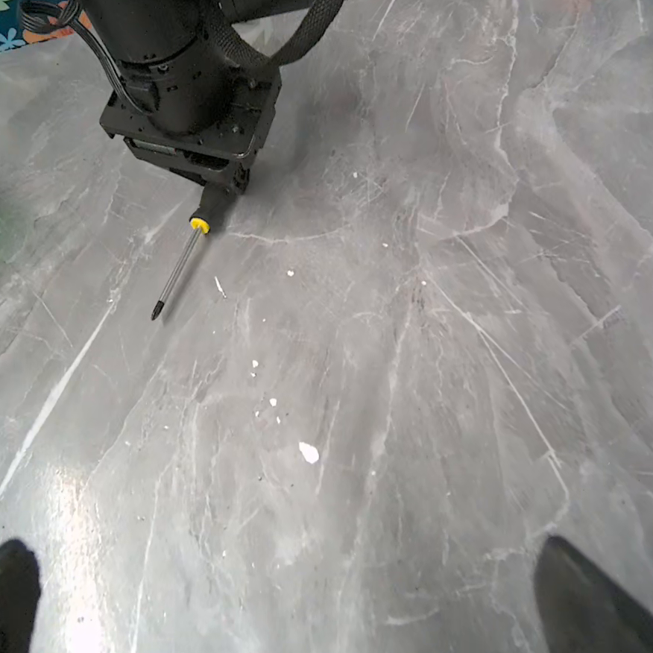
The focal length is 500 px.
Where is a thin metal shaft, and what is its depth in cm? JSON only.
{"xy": [165, 296], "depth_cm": 34.9}
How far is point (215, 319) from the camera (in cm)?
34.3
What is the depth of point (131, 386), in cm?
31.9
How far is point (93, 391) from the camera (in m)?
0.319
